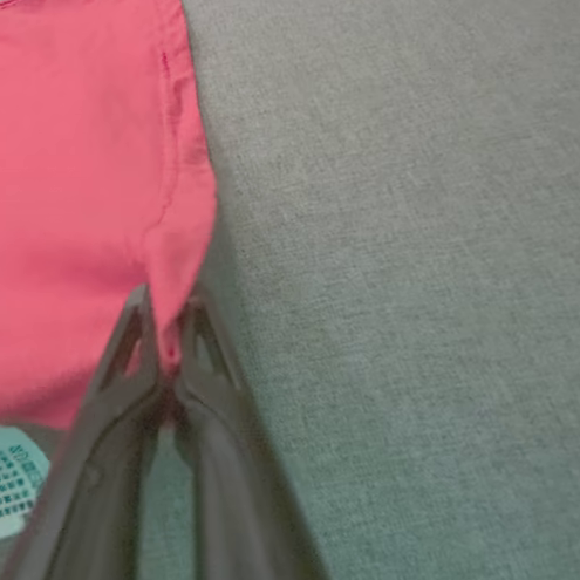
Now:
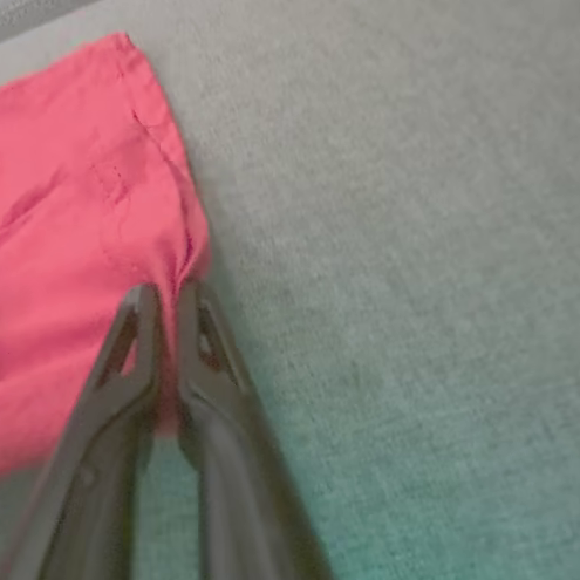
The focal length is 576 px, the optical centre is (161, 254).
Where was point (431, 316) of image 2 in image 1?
[333, 133]
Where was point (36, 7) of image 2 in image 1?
out of view
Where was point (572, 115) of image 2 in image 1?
[453, 27]
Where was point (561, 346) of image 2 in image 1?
[409, 149]
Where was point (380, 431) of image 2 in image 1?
[288, 191]
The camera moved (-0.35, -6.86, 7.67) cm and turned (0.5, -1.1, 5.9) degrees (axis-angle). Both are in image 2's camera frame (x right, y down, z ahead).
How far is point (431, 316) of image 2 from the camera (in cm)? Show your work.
Same point in image 1: (333, 133)
Lens distortion: small
Corrected for the turn = (333, 133) rotated by (-0.5, 1.1, -5.9) degrees = (332, 120)
Parallax in y = 120 − 316 = -196 px
Pixels from centre = 120 − 254 = -134 px
Depth = (focal length × move down − pixels from centre × move ahead) / parallax = (576 × (-6.86) − (-134) × 7.67) / (-196) = (-3951.36 − (-1027.78)) / (-196) = -2923.58 / (-196) = 14.9 cm
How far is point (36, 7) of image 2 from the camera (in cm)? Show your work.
Same point in image 1: out of view, so can't triangulate
Estimated depth ≈ 48.4 cm
